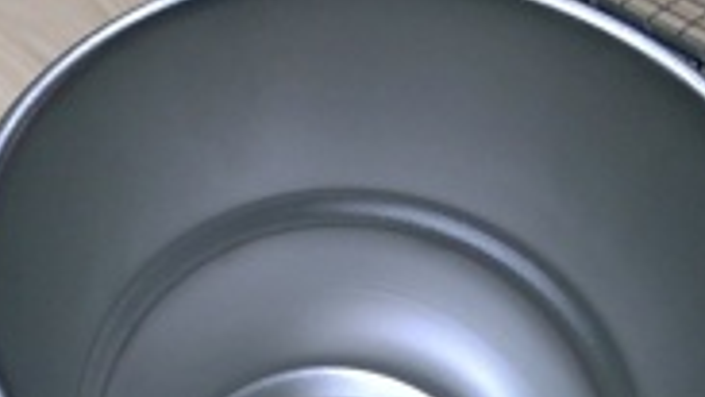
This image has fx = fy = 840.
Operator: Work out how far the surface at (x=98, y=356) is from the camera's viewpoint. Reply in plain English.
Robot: Approximately 93 mm.
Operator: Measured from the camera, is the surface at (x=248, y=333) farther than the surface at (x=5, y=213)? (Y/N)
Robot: Y
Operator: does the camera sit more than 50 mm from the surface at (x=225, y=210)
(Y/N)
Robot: Y
